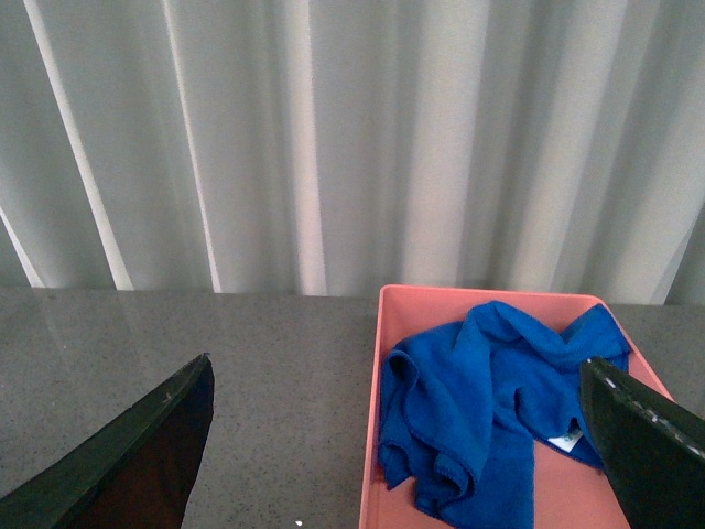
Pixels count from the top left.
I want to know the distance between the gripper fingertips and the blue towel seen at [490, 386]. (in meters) 0.362m
